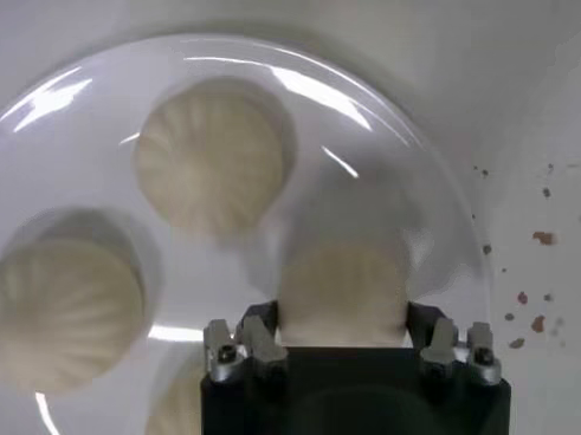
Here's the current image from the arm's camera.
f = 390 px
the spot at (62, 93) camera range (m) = 0.223
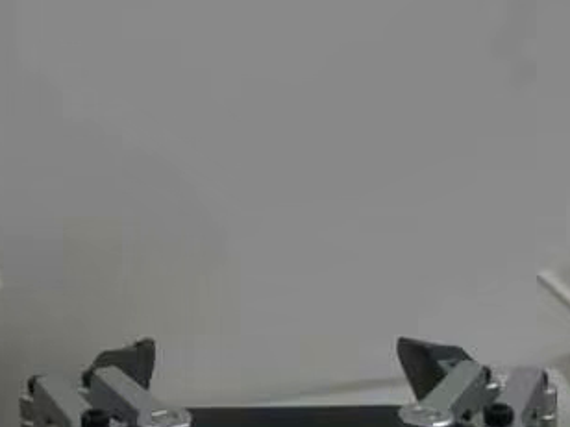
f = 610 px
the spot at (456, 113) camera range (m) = 0.655
